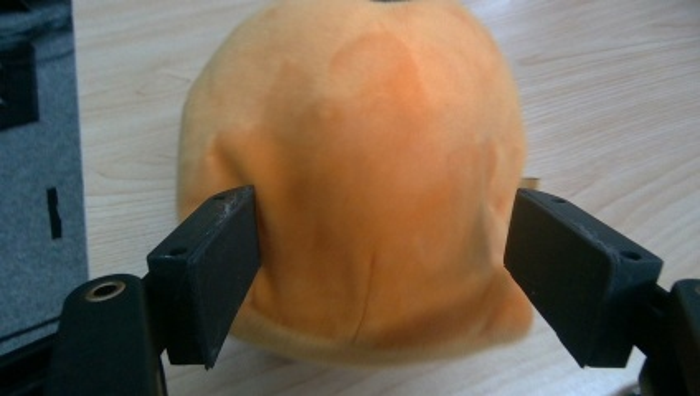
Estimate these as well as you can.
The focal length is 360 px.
> Can you measure the spot at pixel (160,223) to the spot at pixel (448,355), in mm? Tell me briefly.
Straight line: 148 millimetres.
> Range to the spot at pixel (387,358), in mm? Tell me briefly.
That's 147 millimetres.
> Please compute the straight-line distance between the spot at pixel (139,246) and the spot at pixel (525,350). (in mm) Tell me briefly.
Roughly 185 millimetres in a straight line.
> Is the distance from the camera to the spot at pixel (139,246) greater than the distance to the spot at pixel (633,25)? (Y/N)
N
> I want to know how far the spot at pixel (633,25) is from the spot at pixel (387,358). (in mm) Tell me briefly.
291 millimetres
> Depth check: which is nearer the camera, the spot at pixel (256,344) or the spot at pixel (160,223)? Tell me briefly.
The spot at pixel (256,344) is closer.
